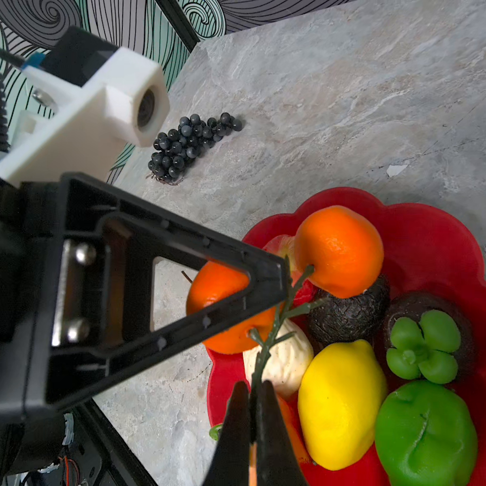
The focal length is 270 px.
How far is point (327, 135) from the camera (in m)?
0.373
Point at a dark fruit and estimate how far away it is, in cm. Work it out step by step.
Position in the image: (347, 319)
Edge pixels: (308, 314), (388, 307)
Size in the image = sqrt((388 - 308)^2 + (314 - 307)^2) = 80 px
Real size ≈ 6.5 cm
Depth = focal length * real size / size in the image = 270 * 6.5 / 80 = 21.9 cm
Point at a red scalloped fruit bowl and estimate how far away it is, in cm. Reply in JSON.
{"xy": [433, 260], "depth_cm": 22.7}
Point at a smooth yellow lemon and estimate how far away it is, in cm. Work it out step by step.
Position in the image: (342, 393)
Edge pixels: (298, 413), (384, 398)
Size in the image = sqrt((384 - 298)^2 + (413 - 398)^2) = 87 px
Real size ≈ 6.1 cm
Depth = focal length * real size / size in the image = 270 * 6.1 / 87 = 18.9 cm
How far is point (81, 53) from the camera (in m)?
0.122
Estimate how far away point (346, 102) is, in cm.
38.2
